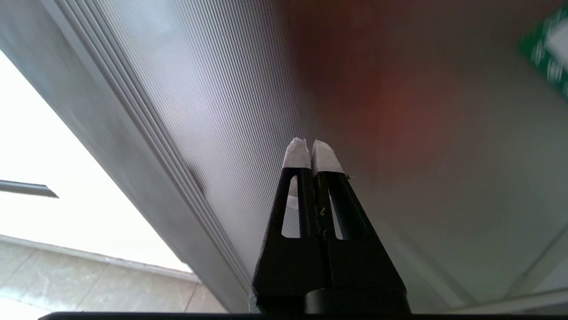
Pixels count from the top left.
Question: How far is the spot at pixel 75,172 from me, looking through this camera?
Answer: Estimated at 102.5 cm.

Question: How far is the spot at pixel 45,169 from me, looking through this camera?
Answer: Estimated at 106.1 cm.

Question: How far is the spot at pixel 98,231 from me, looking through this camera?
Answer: Estimated at 137.1 cm.

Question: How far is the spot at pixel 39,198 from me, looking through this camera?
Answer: Estimated at 132.6 cm.

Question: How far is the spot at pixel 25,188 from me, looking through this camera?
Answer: Estimated at 137.3 cm.

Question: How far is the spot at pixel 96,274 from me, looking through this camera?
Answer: Estimated at 162.3 cm.

